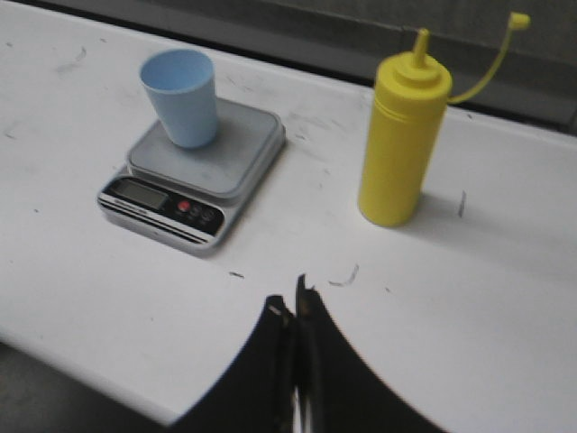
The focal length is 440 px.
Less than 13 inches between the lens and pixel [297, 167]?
Nope
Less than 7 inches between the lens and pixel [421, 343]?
Nope
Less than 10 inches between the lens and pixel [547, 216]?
Nope
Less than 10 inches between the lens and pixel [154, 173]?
Nope
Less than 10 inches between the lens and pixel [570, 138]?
Nope
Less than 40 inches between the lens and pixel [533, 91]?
Yep
